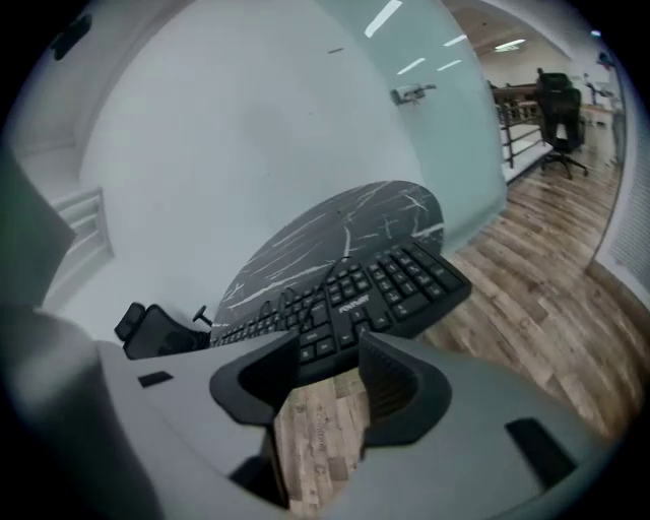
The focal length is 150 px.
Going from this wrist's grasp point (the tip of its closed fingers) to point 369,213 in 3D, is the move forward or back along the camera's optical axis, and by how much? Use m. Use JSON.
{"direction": "forward", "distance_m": 0.290}

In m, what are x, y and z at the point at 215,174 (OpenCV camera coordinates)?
(-0.614, -0.460, 0.671)

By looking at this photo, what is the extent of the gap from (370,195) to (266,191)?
1.839 feet

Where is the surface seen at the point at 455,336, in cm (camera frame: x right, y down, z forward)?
(63.7, 39.3, 58.5)

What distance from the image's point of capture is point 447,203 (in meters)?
0.75

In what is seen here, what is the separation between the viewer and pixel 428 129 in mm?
533

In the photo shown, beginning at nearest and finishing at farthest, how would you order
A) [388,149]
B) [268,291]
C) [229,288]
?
[268,291]
[229,288]
[388,149]

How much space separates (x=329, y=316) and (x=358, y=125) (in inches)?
33.81

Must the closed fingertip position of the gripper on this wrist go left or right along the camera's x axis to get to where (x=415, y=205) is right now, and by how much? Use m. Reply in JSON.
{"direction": "right", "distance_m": 0.204}

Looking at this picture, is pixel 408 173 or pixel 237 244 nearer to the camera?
pixel 408 173

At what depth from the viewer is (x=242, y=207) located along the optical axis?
30.97 inches

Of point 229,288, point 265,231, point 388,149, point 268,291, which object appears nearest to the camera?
point 268,291

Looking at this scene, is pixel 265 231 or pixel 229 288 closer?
pixel 229 288

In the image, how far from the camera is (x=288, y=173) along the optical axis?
72.3 centimetres

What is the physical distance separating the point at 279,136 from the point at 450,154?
894mm

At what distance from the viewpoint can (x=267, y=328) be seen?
0.22m

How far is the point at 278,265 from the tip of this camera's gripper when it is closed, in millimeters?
388

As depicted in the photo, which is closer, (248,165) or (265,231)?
(248,165)

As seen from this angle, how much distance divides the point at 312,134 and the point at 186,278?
1.37 metres

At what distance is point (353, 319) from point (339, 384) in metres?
0.87

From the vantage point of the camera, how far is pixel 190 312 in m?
1.18

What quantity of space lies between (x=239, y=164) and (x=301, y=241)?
1.944 ft

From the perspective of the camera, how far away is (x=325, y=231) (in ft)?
1.53

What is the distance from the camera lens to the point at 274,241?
0.72m

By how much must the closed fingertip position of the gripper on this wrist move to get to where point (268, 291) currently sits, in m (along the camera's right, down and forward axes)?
(-0.145, 0.035, 0.270)

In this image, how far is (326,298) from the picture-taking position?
211mm

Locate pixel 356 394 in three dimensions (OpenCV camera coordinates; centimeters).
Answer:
(15.4, 72.1, 64.5)
